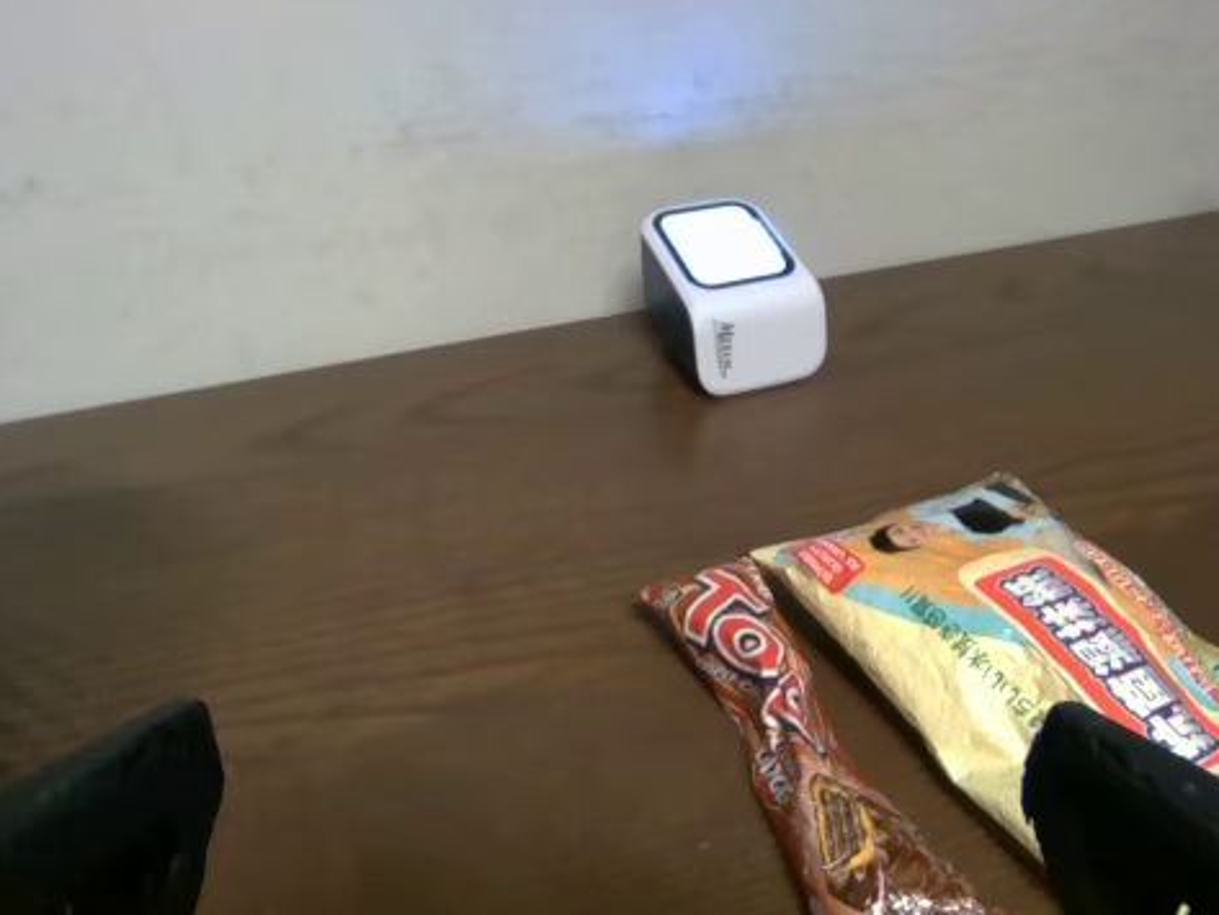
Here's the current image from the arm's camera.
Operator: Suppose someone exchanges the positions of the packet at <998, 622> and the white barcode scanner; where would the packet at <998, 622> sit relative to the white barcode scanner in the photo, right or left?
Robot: left
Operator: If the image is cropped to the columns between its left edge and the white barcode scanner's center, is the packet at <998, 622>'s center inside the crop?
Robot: no
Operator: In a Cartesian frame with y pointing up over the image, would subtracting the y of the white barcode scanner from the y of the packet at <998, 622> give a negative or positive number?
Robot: negative
